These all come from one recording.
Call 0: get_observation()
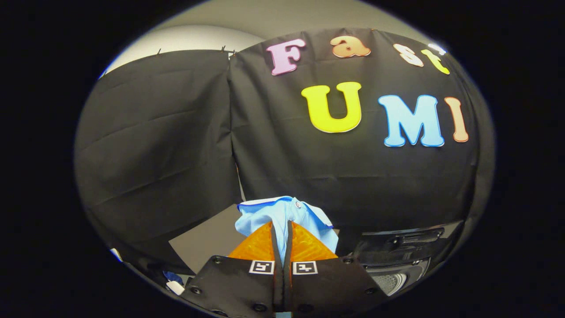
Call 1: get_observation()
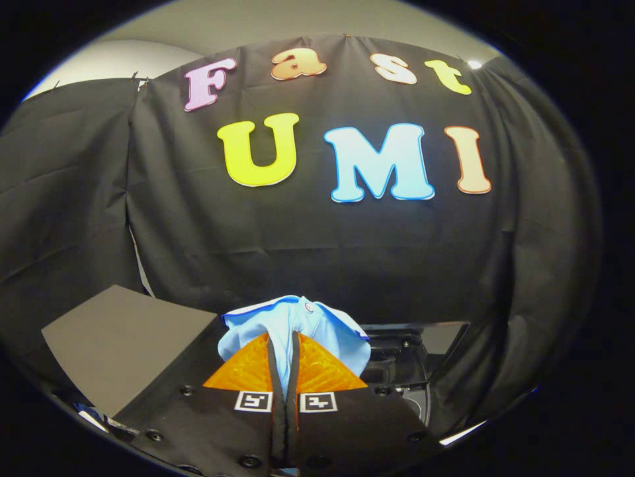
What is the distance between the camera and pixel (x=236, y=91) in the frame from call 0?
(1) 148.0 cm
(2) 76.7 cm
2
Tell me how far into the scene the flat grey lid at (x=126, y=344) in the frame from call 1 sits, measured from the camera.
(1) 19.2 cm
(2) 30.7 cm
1
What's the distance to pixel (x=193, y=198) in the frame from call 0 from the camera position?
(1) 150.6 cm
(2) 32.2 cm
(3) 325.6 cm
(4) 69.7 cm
4
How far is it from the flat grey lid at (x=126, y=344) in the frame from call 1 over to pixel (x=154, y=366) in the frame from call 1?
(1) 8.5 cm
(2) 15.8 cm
1
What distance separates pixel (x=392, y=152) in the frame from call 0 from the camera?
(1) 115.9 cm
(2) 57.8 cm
2
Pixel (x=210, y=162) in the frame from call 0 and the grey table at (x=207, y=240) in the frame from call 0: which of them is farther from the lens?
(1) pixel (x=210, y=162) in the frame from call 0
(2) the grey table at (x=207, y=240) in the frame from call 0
1
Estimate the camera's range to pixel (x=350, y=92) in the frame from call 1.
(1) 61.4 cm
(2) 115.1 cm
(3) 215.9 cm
1
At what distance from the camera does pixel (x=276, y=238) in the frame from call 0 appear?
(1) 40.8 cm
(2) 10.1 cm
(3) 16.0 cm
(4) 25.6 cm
2
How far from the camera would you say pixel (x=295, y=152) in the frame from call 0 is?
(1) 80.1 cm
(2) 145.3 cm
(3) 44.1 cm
1
